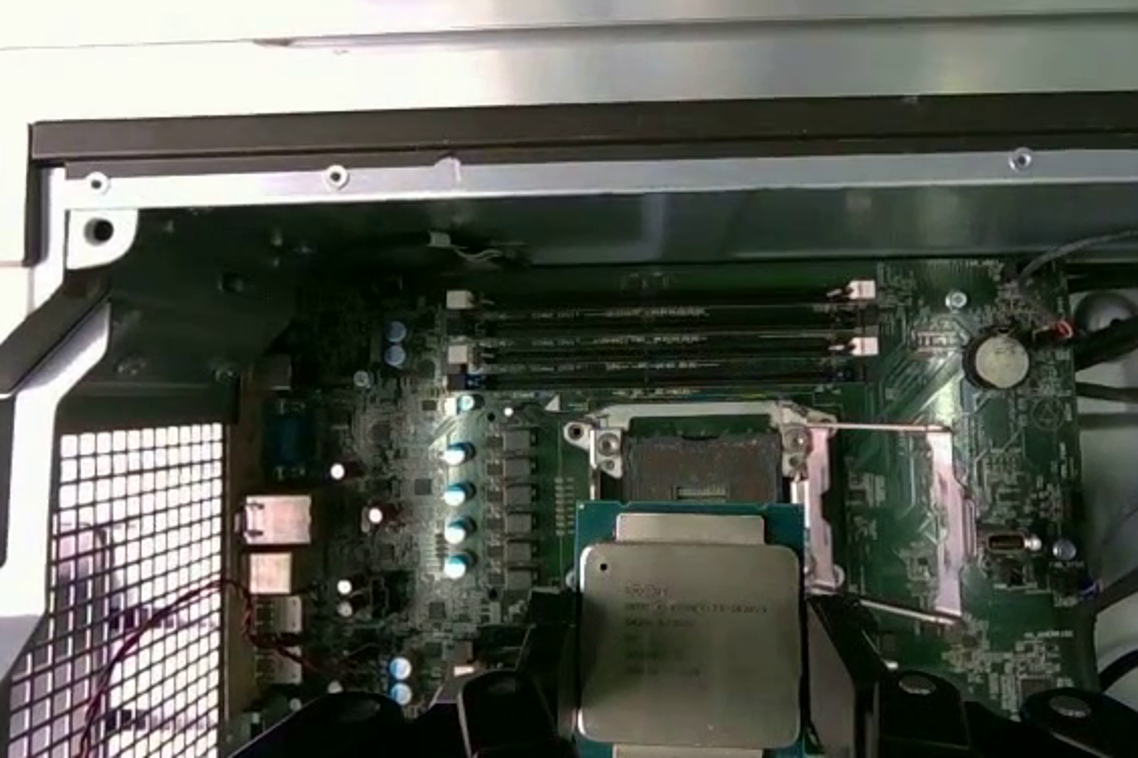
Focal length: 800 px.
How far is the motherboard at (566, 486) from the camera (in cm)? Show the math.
Physical size ≈ 30.4 cm
Edge pixels: (261, 486), (1080, 486)
Size in pixels = 1080 − 261 = 819 px
Depth = focal length × physical size / size in pixels = 800 × 30.4 / 819 = 29.7 cm
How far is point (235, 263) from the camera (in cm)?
22.7
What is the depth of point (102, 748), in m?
0.208
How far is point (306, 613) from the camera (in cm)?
28.8
